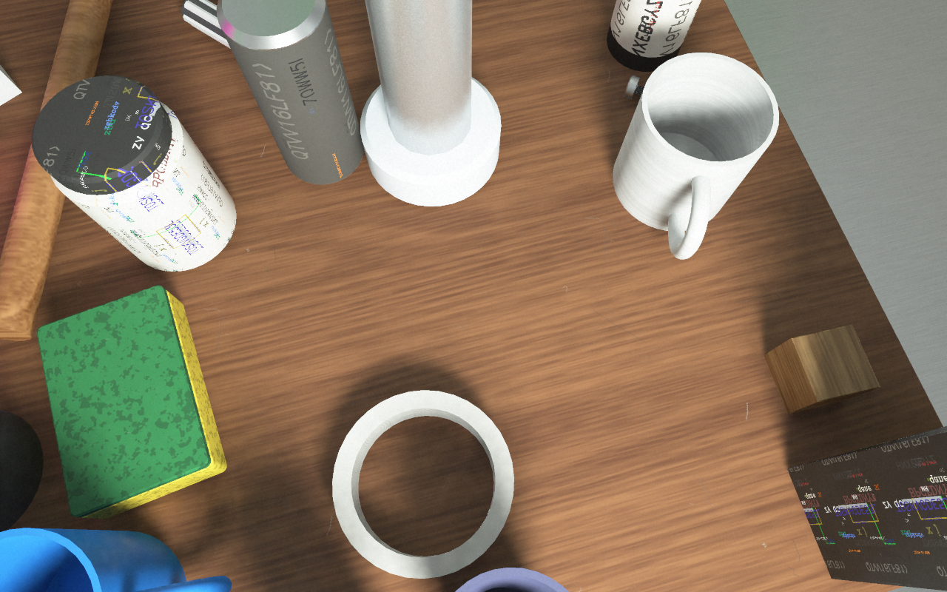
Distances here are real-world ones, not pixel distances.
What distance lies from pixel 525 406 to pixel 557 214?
0.129m

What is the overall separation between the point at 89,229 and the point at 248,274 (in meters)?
0.111

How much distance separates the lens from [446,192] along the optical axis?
0.408 metres

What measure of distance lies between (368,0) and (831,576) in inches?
14.86

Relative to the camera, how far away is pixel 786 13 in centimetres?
132.0

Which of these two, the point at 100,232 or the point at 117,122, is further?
the point at 100,232

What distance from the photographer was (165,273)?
16.12 inches

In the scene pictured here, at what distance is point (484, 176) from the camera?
42.0 cm

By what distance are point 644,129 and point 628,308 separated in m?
0.109

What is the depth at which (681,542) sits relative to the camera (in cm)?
35.6

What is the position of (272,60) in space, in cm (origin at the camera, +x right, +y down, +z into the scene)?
(-9.8, -11.5, 31.7)

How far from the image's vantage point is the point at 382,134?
1.331 ft

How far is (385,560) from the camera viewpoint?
1.081ft

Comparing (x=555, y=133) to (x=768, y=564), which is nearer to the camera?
(x=768, y=564)

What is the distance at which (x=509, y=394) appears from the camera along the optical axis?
1.260 feet

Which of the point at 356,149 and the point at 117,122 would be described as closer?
the point at 117,122

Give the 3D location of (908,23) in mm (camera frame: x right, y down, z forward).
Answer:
(877, -549, 1313)
